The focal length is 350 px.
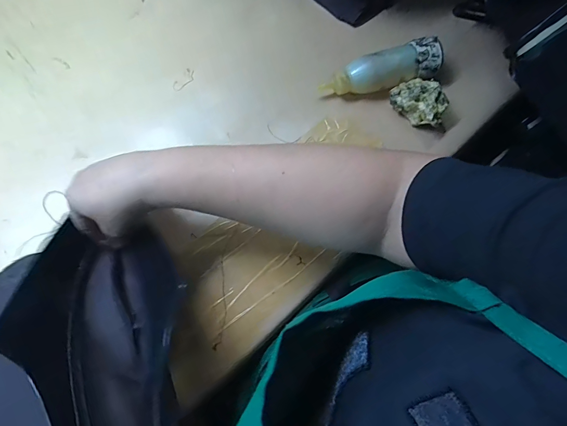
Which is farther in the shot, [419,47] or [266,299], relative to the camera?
[419,47]

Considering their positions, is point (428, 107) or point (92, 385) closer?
point (92, 385)

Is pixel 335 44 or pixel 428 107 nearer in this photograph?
pixel 428 107

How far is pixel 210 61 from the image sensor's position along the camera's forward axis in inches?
16.23

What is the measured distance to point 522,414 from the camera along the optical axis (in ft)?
0.399

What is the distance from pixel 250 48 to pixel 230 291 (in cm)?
28.4

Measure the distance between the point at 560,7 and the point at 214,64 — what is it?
0.351 metres

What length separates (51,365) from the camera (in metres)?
0.245

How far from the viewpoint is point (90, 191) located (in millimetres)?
262

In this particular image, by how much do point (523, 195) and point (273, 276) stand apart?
22.7 cm

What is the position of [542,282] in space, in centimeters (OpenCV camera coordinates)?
(11.3, 3.0, 15.3)

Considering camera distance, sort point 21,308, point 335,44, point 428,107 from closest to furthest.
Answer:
point 21,308, point 428,107, point 335,44

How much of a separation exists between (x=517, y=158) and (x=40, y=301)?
57.1cm

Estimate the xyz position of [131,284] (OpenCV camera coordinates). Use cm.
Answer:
(-14.4, 6.8, 33.2)

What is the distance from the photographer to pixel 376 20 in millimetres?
458

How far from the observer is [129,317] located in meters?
0.314

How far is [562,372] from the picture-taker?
123 millimetres

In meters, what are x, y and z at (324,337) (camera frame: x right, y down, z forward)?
(0.026, 0.079, 0.222)

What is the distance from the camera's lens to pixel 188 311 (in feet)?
1.079

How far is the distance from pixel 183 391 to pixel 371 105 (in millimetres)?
358

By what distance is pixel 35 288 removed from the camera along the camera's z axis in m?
0.262

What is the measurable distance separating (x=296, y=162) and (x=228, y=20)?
283 mm

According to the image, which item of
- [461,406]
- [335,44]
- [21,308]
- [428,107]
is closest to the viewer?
[461,406]
